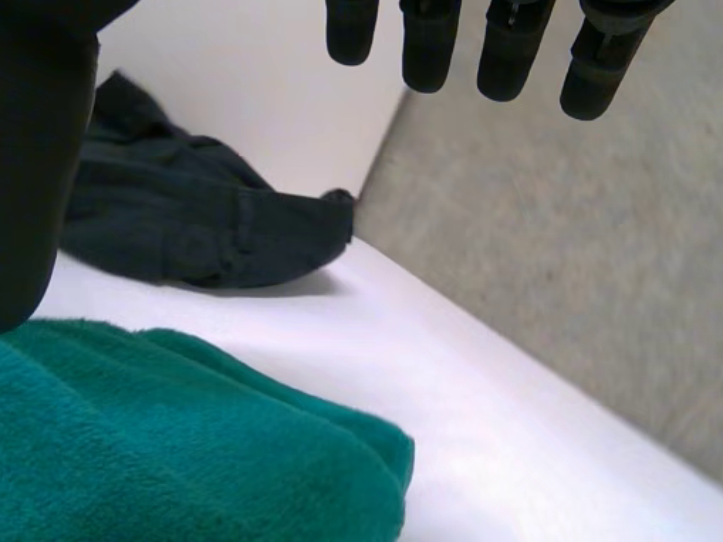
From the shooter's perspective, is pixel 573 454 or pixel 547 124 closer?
pixel 573 454

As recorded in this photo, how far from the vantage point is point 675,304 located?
623 mm

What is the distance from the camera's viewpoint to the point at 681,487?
0.523 meters

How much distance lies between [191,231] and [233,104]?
363 mm

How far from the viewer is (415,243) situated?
876mm

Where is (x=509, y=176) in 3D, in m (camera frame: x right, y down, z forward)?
(0.199, -0.128, 0.777)

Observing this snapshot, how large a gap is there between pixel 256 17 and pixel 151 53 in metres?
0.142

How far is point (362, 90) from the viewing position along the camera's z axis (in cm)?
86.0

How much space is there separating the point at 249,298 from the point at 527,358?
1.297ft

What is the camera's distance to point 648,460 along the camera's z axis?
55.5cm

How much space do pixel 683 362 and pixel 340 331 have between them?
14.97 inches

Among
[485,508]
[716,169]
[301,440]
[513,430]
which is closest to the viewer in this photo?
[301,440]

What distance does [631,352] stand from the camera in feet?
2.123

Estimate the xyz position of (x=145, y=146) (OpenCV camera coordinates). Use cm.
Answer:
(-22.2, -12.8, 56.5)

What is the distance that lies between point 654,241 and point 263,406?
0.553m

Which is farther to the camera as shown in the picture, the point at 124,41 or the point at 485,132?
the point at 485,132

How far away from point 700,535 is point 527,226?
1.341 ft

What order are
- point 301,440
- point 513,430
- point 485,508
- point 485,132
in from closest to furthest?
point 301,440
point 485,508
point 513,430
point 485,132

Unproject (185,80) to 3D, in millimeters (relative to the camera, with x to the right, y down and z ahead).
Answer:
(-216, -234, 679)

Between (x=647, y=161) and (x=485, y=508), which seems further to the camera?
(x=647, y=161)

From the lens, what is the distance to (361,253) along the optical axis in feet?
2.781

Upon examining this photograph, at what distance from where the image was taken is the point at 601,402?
66.1 centimetres

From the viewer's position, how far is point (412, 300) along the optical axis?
0.726 m
